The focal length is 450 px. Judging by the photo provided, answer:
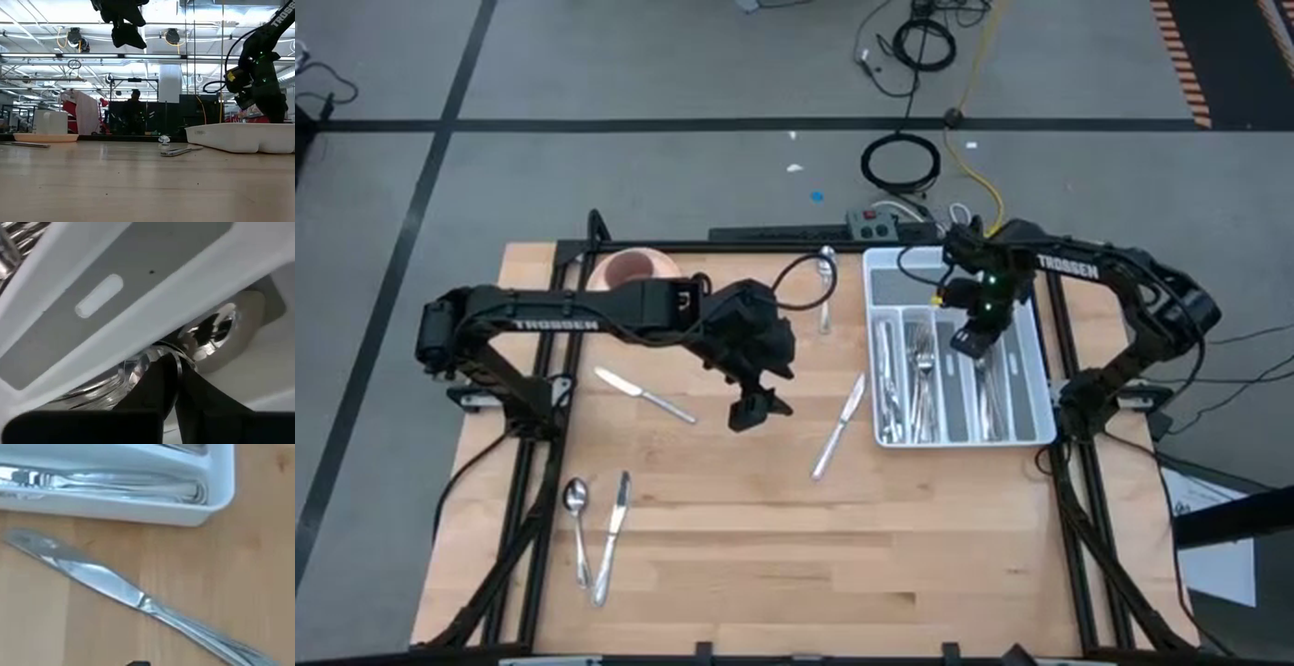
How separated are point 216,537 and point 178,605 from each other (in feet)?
0.21

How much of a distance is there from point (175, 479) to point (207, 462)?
2.8 cm

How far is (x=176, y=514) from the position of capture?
322 millimetres

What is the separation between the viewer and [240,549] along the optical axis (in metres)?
0.34

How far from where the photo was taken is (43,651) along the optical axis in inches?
12.00

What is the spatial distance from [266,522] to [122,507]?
11.8 centimetres

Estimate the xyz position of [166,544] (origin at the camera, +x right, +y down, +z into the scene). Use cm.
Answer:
(1.6, -0.7, 34.2)

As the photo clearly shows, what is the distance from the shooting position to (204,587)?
1.084 feet

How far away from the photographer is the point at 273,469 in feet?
1.24

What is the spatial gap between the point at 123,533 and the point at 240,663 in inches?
5.03

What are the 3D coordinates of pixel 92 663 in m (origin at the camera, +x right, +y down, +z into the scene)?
(-0.036, 0.072, 0.303)

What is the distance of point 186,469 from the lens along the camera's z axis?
1.157 feet

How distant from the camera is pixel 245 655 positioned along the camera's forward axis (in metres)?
0.31

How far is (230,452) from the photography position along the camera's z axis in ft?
1.06

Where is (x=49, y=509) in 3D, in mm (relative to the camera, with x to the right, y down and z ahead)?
(-65, -30, 332)

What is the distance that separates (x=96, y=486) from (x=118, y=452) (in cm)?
2.9

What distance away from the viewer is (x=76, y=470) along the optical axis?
1.147 feet
